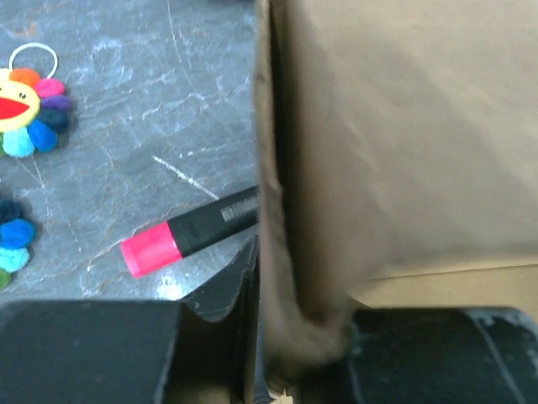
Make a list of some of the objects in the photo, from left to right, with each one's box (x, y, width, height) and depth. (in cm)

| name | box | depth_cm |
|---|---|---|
| colorful flower plush keychain | [0, 43, 71, 115] | 21.4 |
| colorful flower plush keychain | [0, 199, 35, 91] | 20.6 |
| pink and black highlighter | [121, 187, 138, 91] | 21.3 |

